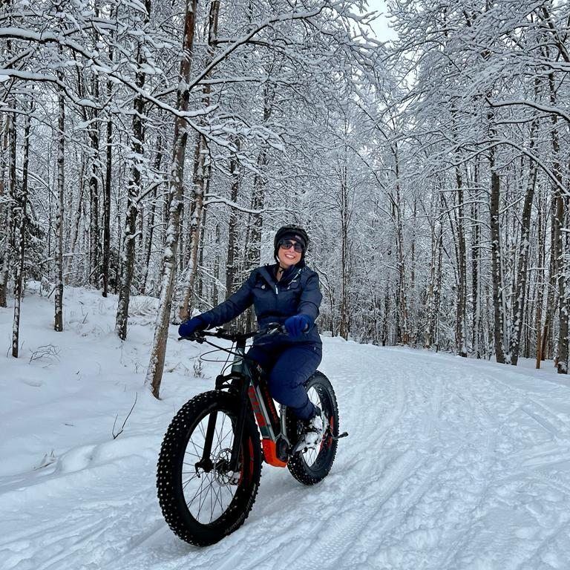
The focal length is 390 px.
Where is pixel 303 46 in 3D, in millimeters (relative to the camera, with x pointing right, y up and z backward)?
(317, 4003, -6602)

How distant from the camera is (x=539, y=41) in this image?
7250 mm

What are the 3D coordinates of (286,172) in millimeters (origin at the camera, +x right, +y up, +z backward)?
(61, 3719, -13016)

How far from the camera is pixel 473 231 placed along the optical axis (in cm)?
2223

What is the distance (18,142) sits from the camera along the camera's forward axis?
17469 millimetres

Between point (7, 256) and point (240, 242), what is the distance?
14.1 metres

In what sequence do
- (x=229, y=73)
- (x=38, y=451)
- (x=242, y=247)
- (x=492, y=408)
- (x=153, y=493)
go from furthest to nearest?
1. (x=242, y=247)
2. (x=229, y=73)
3. (x=492, y=408)
4. (x=38, y=451)
5. (x=153, y=493)

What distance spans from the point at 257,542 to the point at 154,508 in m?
0.90

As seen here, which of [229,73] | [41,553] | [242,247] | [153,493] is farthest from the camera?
[242,247]

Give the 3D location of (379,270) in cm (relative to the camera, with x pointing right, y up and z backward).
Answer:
(692, 106, -2880)

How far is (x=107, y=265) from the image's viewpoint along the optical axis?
1261cm

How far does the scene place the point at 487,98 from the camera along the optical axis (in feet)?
25.4

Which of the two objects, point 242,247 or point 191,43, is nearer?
point 191,43

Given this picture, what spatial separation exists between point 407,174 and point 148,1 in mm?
7739

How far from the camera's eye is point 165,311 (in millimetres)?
6684

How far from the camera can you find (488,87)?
23.5ft

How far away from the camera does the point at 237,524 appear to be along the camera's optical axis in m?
2.48

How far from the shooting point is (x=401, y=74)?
10.4 metres

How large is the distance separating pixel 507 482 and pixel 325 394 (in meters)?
1.55

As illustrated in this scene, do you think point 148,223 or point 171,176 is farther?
point 148,223

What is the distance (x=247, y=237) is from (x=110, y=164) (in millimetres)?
7454

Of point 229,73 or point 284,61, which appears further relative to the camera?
point 229,73

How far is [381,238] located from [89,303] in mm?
22793
